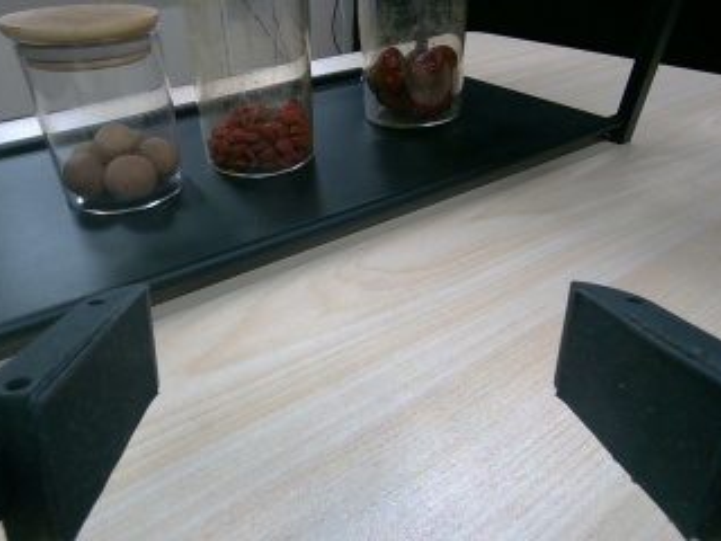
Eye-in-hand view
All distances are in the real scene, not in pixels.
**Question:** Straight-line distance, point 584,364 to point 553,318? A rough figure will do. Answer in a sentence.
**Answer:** Measured in 3D, the distance from point 584,364 to point 553,318 is 11 centimetres.

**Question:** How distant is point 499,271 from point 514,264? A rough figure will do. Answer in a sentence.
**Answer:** Point 514,264 and point 499,271 are 1 centimetre apart.

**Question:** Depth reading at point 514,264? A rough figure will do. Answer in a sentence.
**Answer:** Point 514,264 sits 22 centimetres from the camera.

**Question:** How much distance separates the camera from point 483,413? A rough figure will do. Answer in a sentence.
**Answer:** As far as I can tell, point 483,413 is 16 centimetres from the camera.

